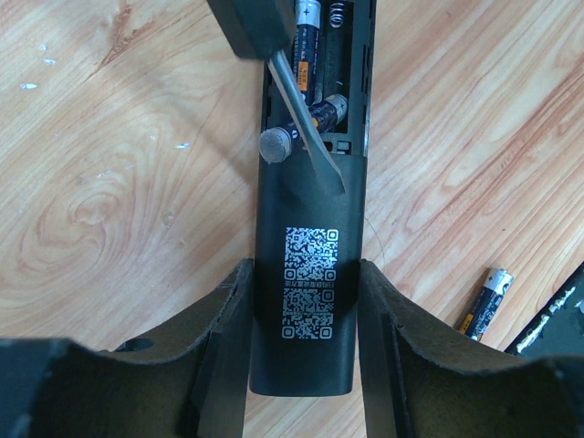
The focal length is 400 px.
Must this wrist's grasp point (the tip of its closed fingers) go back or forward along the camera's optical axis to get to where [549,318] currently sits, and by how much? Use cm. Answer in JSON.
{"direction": "forward", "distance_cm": 2.5}

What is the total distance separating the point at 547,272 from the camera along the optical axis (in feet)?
0.57

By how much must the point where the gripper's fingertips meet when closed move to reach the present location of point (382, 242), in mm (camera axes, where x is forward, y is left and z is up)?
(12, -32, 9)

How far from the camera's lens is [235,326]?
0.314ft

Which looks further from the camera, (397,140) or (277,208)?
(397,140)

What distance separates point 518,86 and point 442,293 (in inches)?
3.78

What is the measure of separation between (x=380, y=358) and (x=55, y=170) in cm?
12.6

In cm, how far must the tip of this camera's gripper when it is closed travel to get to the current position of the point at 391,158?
5.7

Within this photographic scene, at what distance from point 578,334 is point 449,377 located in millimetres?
173

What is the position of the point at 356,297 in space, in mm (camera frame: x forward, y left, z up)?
(140, -23, -28)

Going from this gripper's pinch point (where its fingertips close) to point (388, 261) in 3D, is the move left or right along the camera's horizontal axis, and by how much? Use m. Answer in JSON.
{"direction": "right", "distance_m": 0.035}

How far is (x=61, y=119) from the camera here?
14.1 cm

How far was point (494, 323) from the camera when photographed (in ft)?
0.56

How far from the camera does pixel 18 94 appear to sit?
5.47 inches

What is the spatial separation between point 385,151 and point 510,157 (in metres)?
0.06

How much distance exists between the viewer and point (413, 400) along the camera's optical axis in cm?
6.4

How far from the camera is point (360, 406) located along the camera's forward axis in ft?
0.54

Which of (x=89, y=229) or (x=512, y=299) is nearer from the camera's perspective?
(x=89, y=229)

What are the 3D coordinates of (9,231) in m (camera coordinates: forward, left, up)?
(0.141, 0.099, -0.004)

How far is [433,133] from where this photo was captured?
6.37 inches

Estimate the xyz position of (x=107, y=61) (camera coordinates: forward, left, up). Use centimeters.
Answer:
(14.2, 6.5, 5.6)

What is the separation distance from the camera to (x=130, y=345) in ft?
0.25

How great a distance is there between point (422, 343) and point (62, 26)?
0.15 metres

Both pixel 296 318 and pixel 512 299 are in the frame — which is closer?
pixel 296 318

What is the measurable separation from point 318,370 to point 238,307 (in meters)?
0.05
